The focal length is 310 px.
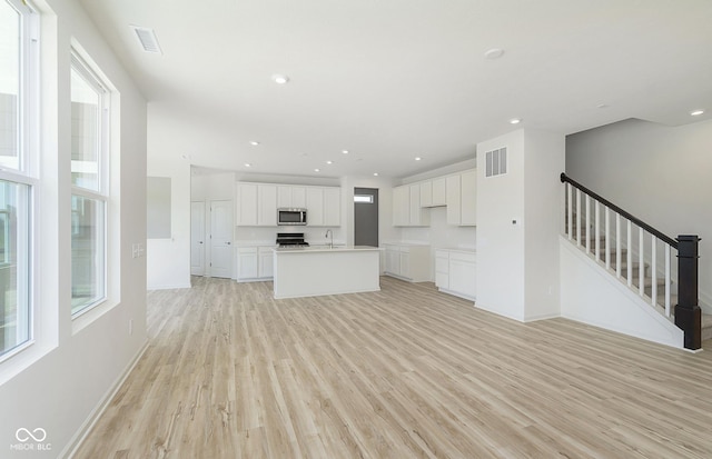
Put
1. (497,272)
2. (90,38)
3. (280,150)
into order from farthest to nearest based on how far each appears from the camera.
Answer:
(280,150) → (497,272) → (90,38)

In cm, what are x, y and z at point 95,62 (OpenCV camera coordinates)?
(-186, -119, 218)

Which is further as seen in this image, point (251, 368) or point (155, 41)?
point (251, 368)

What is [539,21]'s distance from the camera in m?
2.08

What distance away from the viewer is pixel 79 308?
2.16 m

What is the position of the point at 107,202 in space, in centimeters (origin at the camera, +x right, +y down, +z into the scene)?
(-209, -22, 257)

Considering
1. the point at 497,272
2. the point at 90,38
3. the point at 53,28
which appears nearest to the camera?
the point at 53,28

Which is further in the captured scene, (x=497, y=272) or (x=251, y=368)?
(x=497, y=272)

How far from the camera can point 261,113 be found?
381cm

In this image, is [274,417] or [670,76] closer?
[274,417]

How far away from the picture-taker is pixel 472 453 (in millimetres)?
1771

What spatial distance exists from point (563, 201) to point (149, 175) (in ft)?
25.7

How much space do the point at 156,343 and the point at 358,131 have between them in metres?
3.76

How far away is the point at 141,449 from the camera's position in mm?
1794

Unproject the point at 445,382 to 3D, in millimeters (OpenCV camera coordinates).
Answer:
(763, 1307, 2605)

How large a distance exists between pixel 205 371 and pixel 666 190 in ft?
20.8

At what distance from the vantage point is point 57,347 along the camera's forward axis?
167 centimetres

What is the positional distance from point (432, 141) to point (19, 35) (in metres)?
4.64

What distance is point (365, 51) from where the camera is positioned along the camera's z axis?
2455 millimetres

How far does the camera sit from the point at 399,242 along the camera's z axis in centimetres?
851

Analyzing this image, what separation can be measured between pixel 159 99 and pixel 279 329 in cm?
306

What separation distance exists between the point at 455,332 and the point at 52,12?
444 centimetres

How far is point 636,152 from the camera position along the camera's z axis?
4699mm
